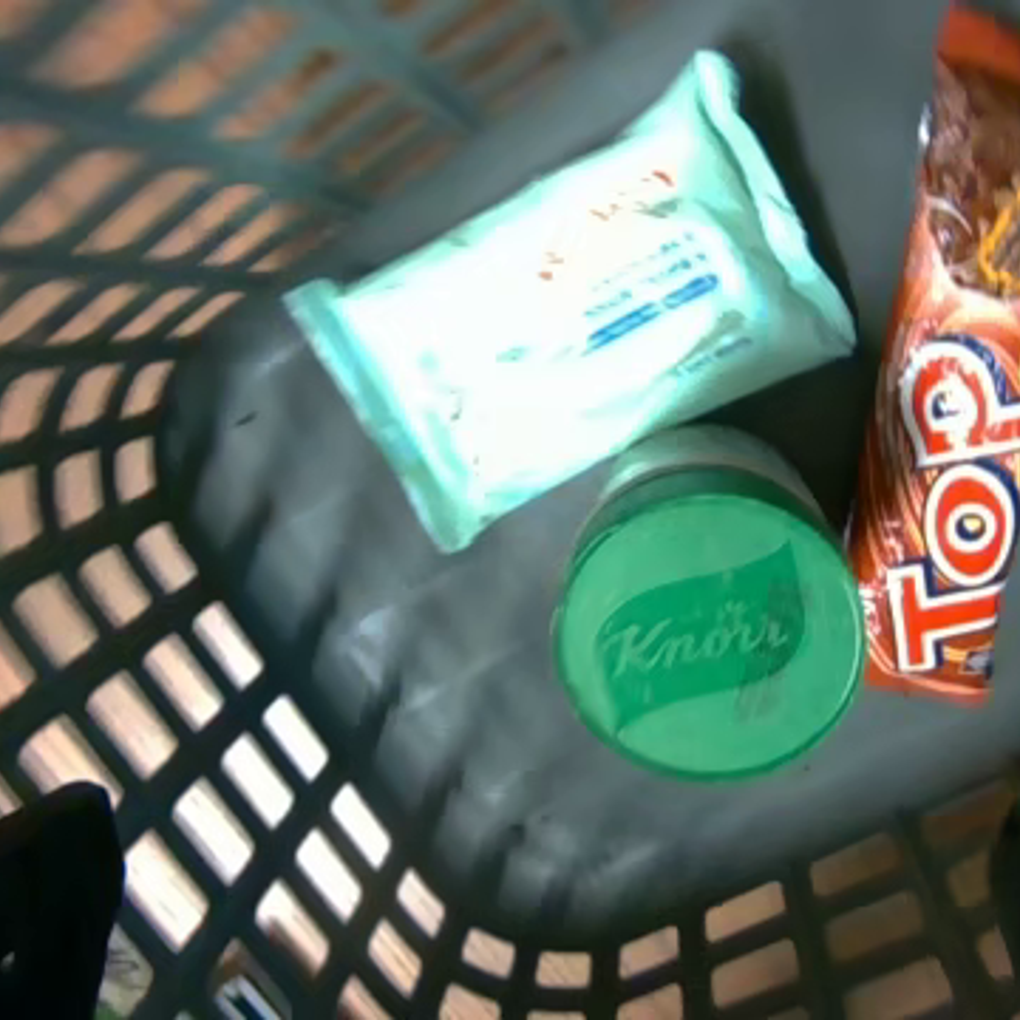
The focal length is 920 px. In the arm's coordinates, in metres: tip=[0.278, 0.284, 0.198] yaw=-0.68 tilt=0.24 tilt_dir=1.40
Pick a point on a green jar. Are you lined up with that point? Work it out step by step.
Green jar: pixel (706, 621)
Spot straight below the gripper: (599, 558)
Offset right in the image ≈ 0.022 m
Offset up in the image ≈ -0.012 m
Image right, in the arm's axes = (cos(yaw), sin(yaw)) = (cos(-0.68), sin(-0.68)) = (0.778, -0.629)
Image up, in the arm's axes = (-sin(yaw), cos(yaw)) = (0.629, 0.778)
Move = offset right × image right + offset up × image up = 0.022 × (0.778, -0.629) + (-0.012) × (0.629, 0.778) = (0.010, -0.023) m
Target = tip + move = (0.278, 0.284) + (0.010, -0.023) = (0.288, 0.261) m
Distance to move = √(0.010² + (-0.023)²) = 0.025 m
Lined up (within 0.02 m)? 0.025 ≥ 0.02, so no
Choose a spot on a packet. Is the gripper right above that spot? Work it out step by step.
Packet: pixel (627, 298)
Spot straight below the gripper: (599, 558)
Offset right in the image ≈ 0.003 m
Offset up in the image ≈ 0.051 m
Image right, in the arm's axes = (cos(yaw), sin(yaw)) = (cos(-0.68), sin(-0.68)) = (0.778, -0.629)
Image up, in the arm's axes = (-sin(yaw), cos(yaw)) = (0.629, 0.778)
Move = offset right × image right + offset up × image up = 0.003 × (0.778, -0.629) + 0.051 × (0.629, 0.778) = (0.034, 0.038) m
Target = tip + move = (0.278, 0.284) + (0.034, 0.038) = (0.312, 0.322) m
Distance to move = √(0.034² + 0.038²) = 0.051 m
Lined up (within 0.02 m)? 0.051 ≥ 0.02, so no
